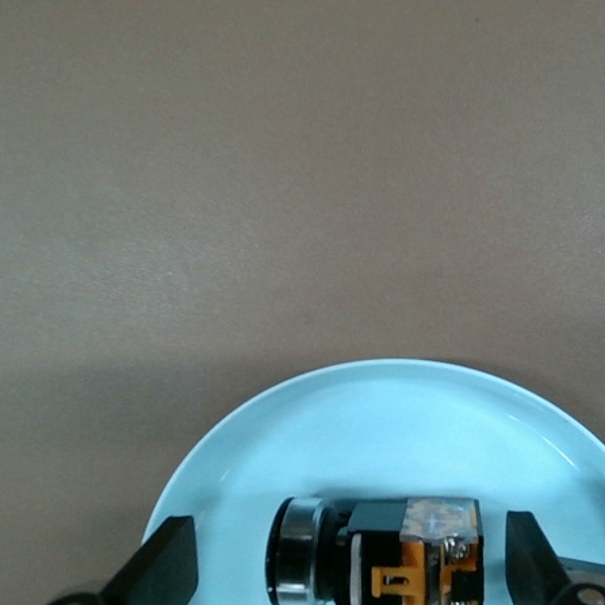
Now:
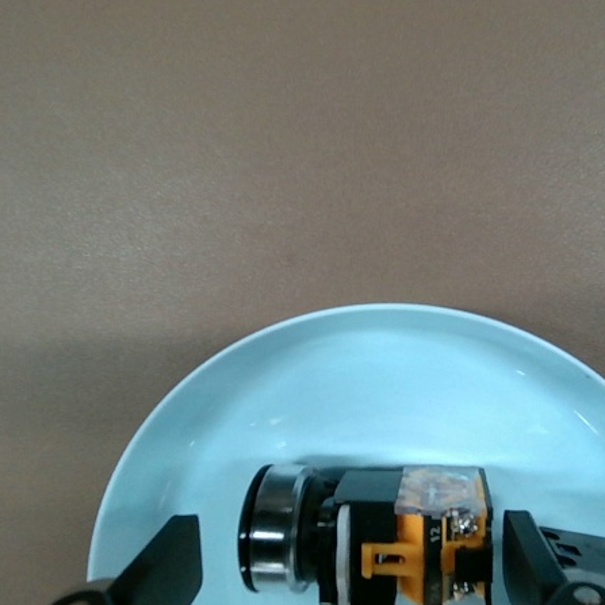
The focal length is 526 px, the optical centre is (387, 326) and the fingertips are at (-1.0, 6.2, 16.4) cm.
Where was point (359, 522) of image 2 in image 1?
[369, 548]
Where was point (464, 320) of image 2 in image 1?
[461, 373]
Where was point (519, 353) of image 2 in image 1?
[508, 400]
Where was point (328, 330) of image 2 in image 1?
[341, 380]
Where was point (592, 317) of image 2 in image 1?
[571, 366]
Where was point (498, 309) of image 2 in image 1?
[490, 360]
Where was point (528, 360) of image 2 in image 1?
[516, 406]
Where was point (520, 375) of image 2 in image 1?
[509, 418]
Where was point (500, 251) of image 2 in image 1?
[490, 309]
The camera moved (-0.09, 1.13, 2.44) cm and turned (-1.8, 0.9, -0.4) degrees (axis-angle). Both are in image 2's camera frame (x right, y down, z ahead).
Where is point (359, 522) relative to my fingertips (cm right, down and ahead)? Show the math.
Match in image 1: (369, 548)
Lens distortion: small
With the camera's turn undone = (369, 548) rotated by (1.8, -0.9, 0.4) degrees = (360, 529)
Shift in y = 529 − 522 = 7 px, too small to triangulate
Depth by eye ≈ 13.5 cm
Right of the camera = (x − centre x) × depth ÷ focal length = (359 − 387) × 13.5 ÷ 526 = -0.7 cm
Down from the camera = (y − centre y) × depth ÷ focal length = (522 − 326) × 13.5 ÷ 526 = 5.0 cm
From the fingertips = (right, down, depth) − fingertips = (-0.7, 5.0, 13.5) − (-1.0, 6.2, 16.4) = (0.3, -1.2, -2.9) cm
If I closed now, would that point be between the fingertips? maybe
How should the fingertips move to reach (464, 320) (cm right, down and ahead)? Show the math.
Match in image 1: (461, 373)
Lens distortion: small
With the camera's turn undone = (461, 373) rotated by (1.8, -0.9, 0.4) degrees = (452, 357)
Shift in y = 357 − 320 = 37 px
Pixels from centre = 357 − 326 = 31 px
Depth = (focal length × move down − pixels from centre × move ahead) ÷ shift = (526 × 1.13 − 31 × 2.44) ÷ 37 = (594.38 − 75.64) ÷ 37 = 518.74 ÷ 37 = 14.0 cm
Right of the camera = (x − centre x) × depth ÷ focal length = (464 − 387) × 14.0 ÷ 526 = 2.0 cm
Down from the camera = (y − centre y) × depth ÷ focal length = (320 − 326) × 14.0 ÷ 526 = -0.2 cm
From the fingertips = (right, down, depth) − fingertips = (2.0, -0.2, 14.0) − (-1.0, 6.2, 16.4) = (3.0, -6.4, -2.4) cm
If I closed now, would that point be between the fingertips? no
